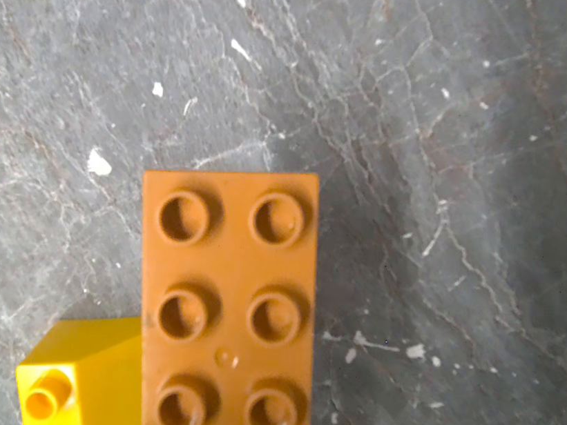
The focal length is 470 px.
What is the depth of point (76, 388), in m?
0.122
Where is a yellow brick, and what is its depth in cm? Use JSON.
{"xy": [79, 376], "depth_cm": 12.3}
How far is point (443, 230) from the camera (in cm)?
14.0
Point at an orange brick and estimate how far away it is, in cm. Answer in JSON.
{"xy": [226, 226], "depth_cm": 8.2}
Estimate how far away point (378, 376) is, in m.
0.149
